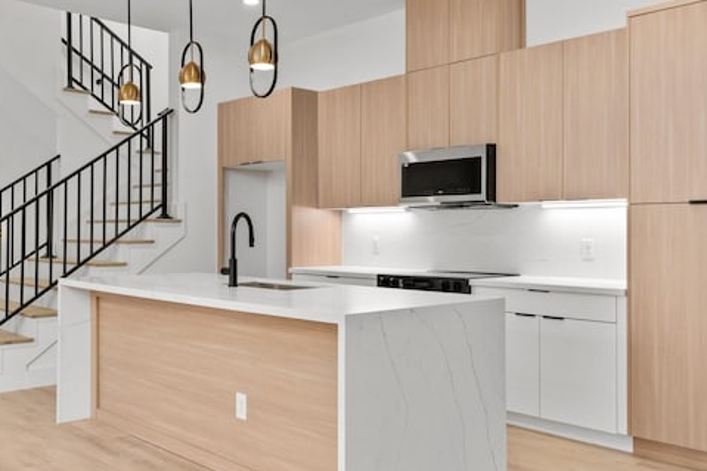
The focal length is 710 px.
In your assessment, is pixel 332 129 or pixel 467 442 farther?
pixel 332 129

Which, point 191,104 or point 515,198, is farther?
point 191,104

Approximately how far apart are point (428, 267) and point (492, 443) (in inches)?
98.1

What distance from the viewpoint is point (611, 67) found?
13.4 feet

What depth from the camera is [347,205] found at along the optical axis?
5635mm

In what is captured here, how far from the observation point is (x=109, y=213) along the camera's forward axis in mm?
7116

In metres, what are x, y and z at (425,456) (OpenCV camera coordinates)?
(0.28, 0.86, 2.74)

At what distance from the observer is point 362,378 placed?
8.20 ft

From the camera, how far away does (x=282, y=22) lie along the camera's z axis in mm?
6011

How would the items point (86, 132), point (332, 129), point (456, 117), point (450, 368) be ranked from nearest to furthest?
point (450, 368), point (456, 117), point (332, 129), point (86, 132)

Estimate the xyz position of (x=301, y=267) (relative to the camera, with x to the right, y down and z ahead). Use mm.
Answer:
(-419, 263, 5714)

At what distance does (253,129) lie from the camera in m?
6.04

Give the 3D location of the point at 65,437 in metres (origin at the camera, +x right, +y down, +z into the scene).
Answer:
(-1.61, 1.13, 3.84)

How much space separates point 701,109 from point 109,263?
423 centimetres

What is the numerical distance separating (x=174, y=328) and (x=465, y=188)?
83.1 inches

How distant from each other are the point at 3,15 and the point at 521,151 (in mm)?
4495

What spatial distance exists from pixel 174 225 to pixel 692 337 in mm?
4077

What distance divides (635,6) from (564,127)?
0.83m

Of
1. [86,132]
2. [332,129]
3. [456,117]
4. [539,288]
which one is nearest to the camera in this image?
[539,288]

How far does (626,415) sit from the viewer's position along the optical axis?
3.76 metres

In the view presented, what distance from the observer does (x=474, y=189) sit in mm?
4640

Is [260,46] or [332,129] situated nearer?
[260,46]

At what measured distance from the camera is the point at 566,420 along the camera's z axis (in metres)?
4.00
